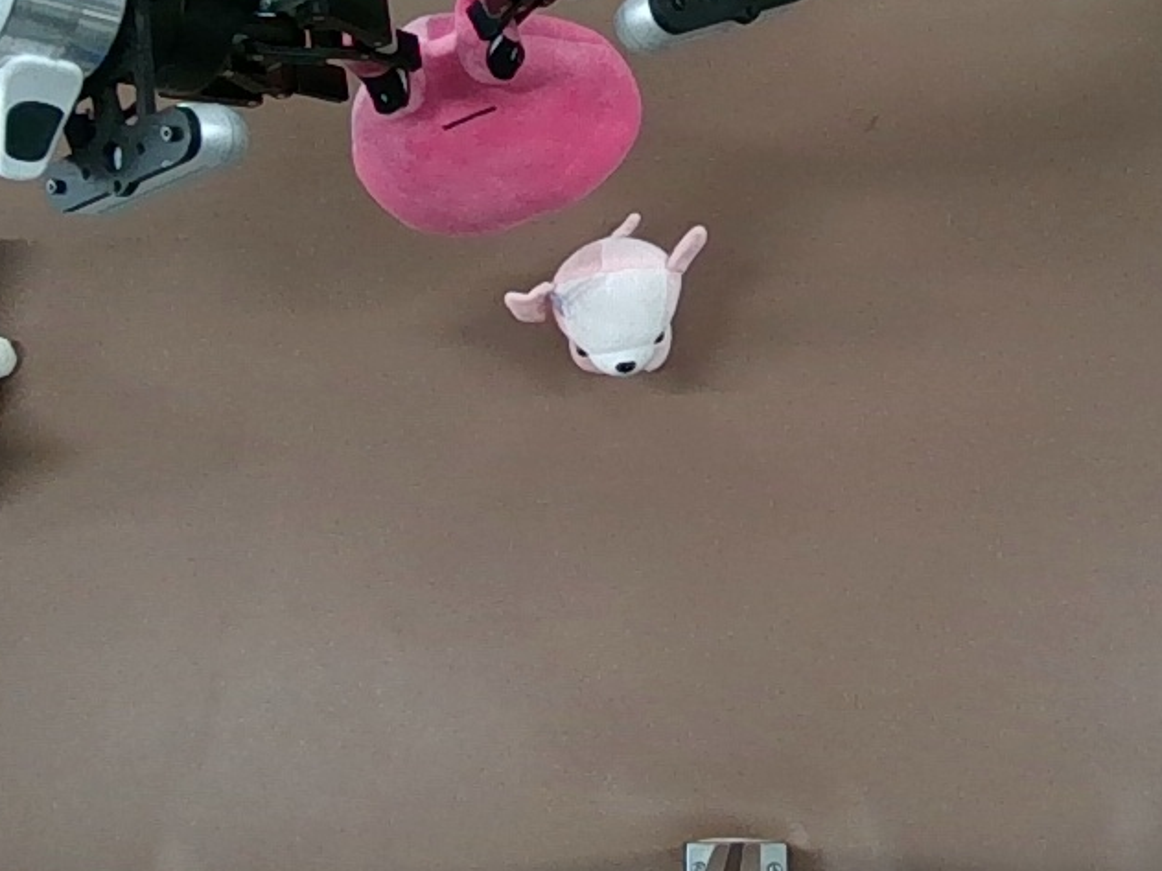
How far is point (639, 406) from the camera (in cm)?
110.2
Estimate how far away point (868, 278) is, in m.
1.141
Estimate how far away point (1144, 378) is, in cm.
110.2
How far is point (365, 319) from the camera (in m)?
1.137
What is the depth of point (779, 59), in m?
1.229
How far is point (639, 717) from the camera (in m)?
1.007
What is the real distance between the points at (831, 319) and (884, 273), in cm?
7.0
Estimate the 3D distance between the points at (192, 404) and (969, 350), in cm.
71.2
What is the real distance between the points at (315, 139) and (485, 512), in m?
0.416
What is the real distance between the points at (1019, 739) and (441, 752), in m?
0.477
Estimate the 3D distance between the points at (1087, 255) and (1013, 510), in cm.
25.8
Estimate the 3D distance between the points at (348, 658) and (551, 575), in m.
0.182
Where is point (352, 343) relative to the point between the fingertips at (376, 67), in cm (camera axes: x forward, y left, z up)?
41.7, 14.2, -18.3
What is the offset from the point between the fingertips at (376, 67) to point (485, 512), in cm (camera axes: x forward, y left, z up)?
36.1, 0.7, -33.0
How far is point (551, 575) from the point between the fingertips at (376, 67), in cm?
51.0
